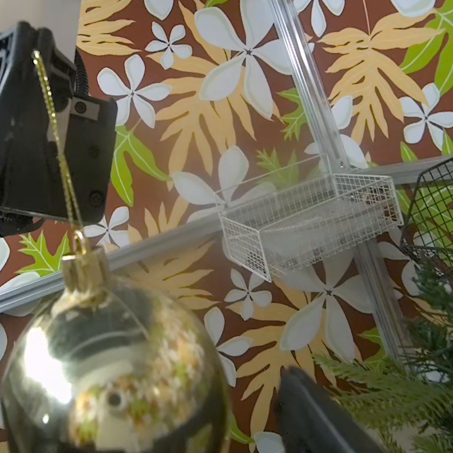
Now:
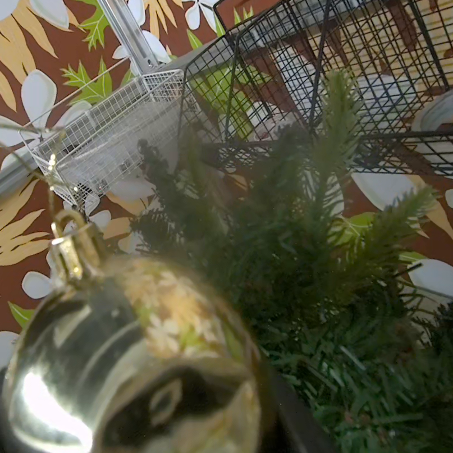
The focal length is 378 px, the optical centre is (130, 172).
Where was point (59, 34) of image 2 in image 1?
[262, 121]
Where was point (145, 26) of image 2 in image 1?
[346, 131]
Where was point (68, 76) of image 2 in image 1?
[261, 158]
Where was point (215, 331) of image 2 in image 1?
moved
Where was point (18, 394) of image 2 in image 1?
moved
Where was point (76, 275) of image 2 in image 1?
moved
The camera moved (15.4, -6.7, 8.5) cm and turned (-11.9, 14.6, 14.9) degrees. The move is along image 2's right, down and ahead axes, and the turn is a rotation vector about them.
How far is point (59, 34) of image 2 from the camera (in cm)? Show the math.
In image 1: (262, 121)
Lens distortion: small, but non-square pixels can throw off triangulation
Depth by eye ≈ 71.5 cm
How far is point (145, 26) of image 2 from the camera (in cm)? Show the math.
In image 1: (346, 131)
Lens distortion: small, but non-square pixels can throw off triangulation
Depth by eye ≈ 71.7 cm
